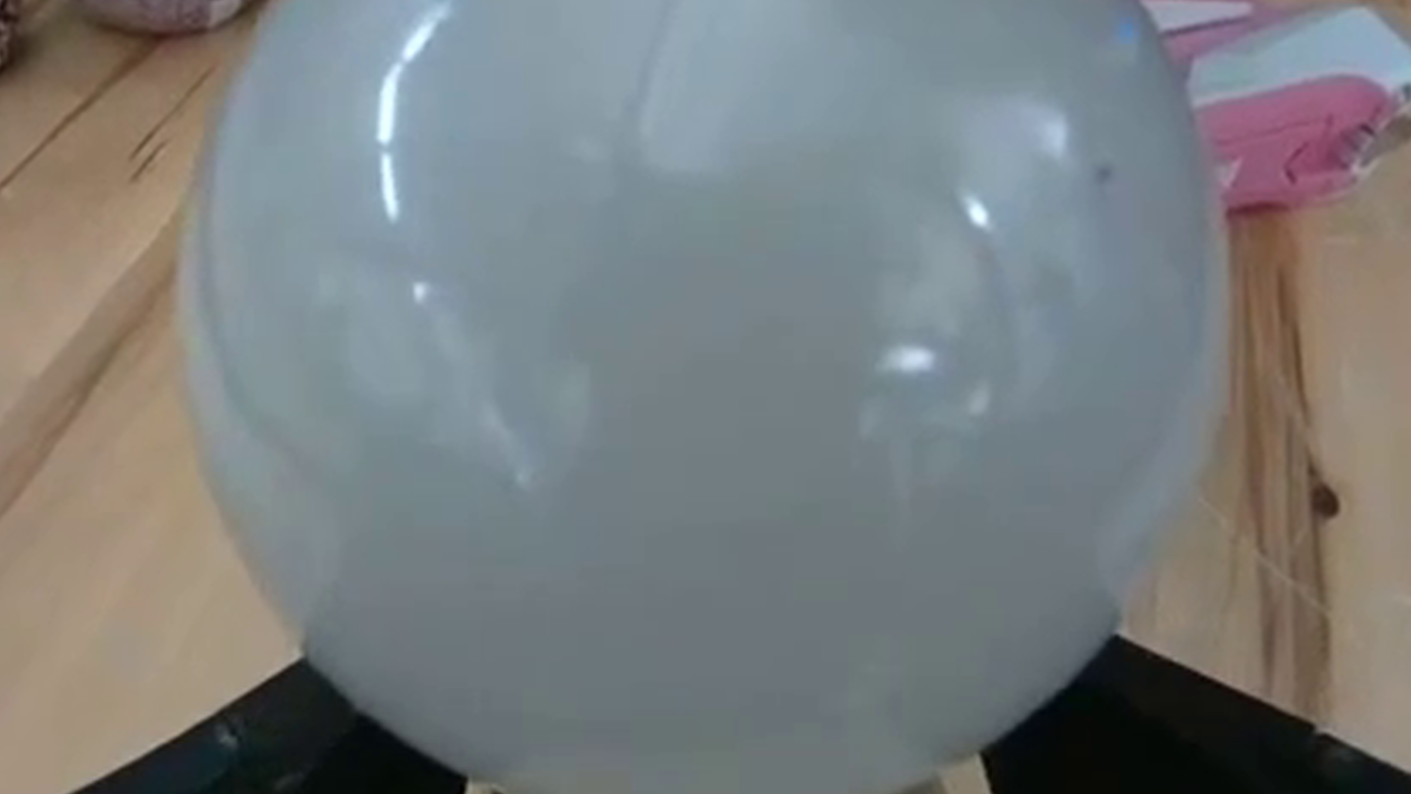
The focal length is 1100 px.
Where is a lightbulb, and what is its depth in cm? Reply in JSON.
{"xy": [700, 330], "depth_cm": 5.8}
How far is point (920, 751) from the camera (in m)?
0.067
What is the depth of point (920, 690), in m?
0.064
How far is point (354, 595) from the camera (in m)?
0.066
